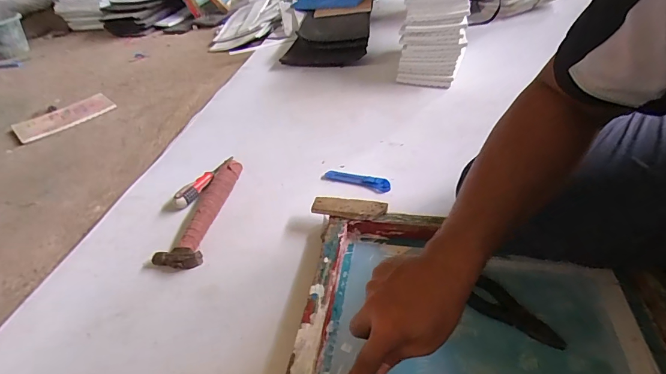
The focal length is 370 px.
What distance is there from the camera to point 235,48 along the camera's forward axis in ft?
4.37

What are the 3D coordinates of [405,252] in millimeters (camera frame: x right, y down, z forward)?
(113, 101, 571)

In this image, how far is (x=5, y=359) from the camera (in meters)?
0.48

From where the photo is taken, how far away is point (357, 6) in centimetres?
132.4

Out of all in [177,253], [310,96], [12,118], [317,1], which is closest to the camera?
[177,253]

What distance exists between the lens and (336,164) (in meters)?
0.76

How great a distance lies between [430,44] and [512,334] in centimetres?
69.2

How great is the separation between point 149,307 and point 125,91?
888 millimetres

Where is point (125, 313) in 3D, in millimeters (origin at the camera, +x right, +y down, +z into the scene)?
(-302, 184, 536)

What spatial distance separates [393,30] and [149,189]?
88.1 centimetres

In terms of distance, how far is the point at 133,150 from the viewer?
93.1 centimetres

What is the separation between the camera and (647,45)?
0.28 m

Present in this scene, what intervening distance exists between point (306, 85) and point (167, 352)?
76.5cm

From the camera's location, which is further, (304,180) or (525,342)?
(304,180)

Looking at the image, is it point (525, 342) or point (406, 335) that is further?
point (525, 342)

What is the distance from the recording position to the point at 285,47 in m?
1.26

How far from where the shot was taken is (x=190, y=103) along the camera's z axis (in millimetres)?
1155

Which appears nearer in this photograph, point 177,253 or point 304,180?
point 177,253

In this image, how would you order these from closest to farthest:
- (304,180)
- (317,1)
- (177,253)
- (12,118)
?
(177,253) → (304,180) → (12,118) → (317,1)

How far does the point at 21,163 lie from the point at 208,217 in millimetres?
622

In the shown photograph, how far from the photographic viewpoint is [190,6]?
5.562ft

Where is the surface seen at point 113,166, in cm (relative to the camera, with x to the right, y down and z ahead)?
(-53.6, -4.9, 89.9)

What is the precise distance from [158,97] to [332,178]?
2.393 feet
